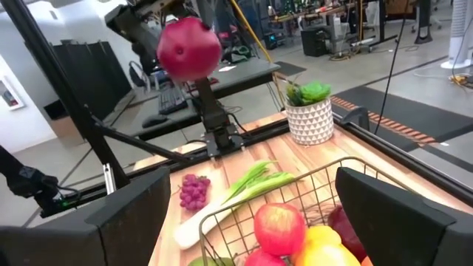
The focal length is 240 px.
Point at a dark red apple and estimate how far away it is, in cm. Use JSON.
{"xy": [189, 48], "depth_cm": 29.2}
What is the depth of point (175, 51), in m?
0.296
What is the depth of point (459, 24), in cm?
259.3
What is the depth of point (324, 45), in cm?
473.6
